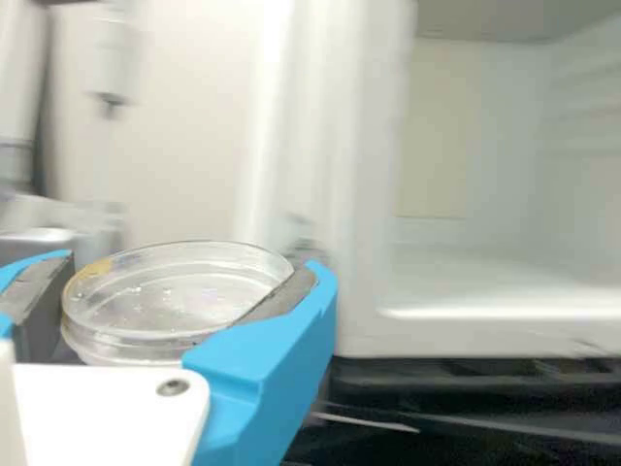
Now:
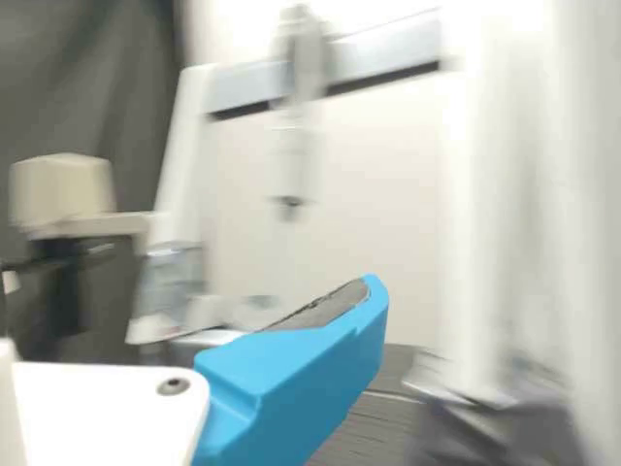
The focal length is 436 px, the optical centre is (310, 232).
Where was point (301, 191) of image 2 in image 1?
[122, 90]
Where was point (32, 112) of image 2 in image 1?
out of view
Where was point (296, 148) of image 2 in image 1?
[119, 44]
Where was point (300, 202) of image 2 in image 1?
[121, 101]
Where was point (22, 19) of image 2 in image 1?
out of view
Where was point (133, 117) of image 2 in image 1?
out of view
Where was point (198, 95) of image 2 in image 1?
out of view
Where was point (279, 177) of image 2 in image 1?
[100, 72]
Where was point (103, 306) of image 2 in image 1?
out of view
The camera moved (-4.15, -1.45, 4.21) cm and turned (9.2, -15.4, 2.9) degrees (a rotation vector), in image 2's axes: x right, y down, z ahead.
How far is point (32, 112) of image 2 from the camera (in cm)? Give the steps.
In image 1: out of view, so can't triangulate
Estimated depth ≈ 81.9 cm
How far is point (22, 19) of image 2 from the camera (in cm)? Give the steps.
In image 1: out of view, so can't triangulate
Estimated depth ≈ 79.5 cm
